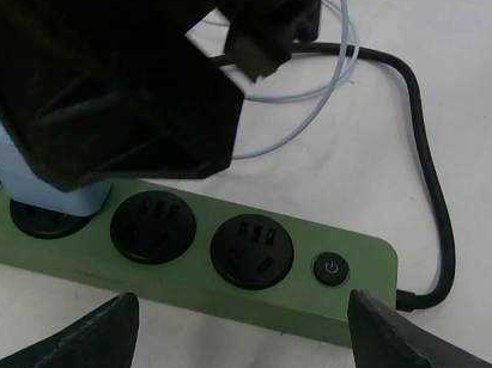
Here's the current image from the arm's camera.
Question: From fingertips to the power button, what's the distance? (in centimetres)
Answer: 6.5

